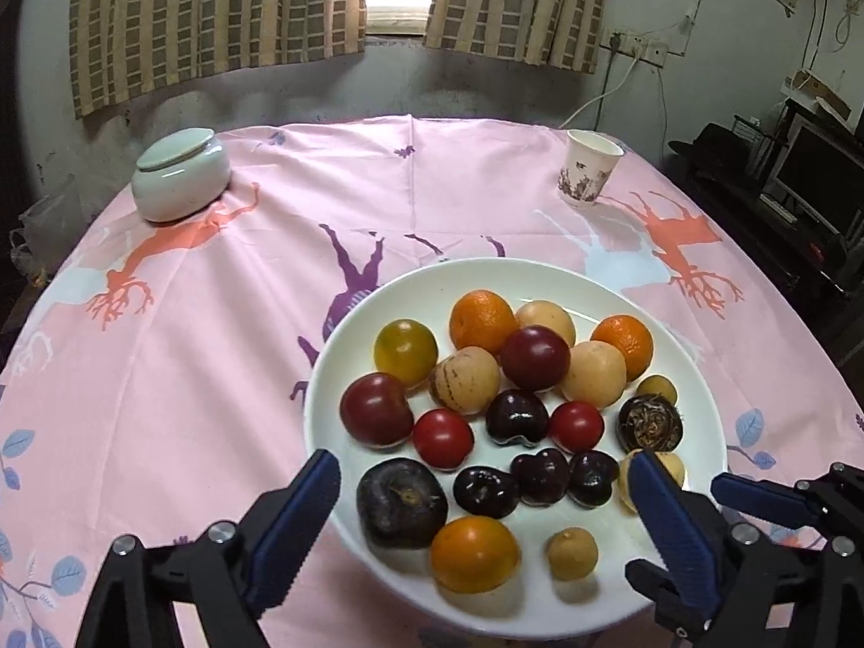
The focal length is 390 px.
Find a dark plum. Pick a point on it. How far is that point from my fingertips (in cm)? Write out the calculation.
Where the fingertips would meet: at (481, 446), depth ≈ 13.1 cm
Dark plum: at (486, 491), depth ≈ 17.4 cm
Ahead = object depth − fingertip depth = 17.4 − 13.1 = 4.3 cm
Right of the fingertips ≈ 0.2 cm
Down from the fingertips ≈ 3.4 cm
Straight-line distance = √(ahead² + right² + down²) = √(4.3² + 0.2² + 3.4²) = 5.5 cm
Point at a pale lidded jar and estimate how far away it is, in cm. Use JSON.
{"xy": [179, 176], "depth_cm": 30.7}
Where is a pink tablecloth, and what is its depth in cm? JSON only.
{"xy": [166, 348], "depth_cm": 22.7}
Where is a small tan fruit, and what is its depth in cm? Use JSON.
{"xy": [572, 551], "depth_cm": 16.7}
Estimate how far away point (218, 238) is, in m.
0.311
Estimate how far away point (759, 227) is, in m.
0.865
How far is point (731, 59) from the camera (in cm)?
89.1
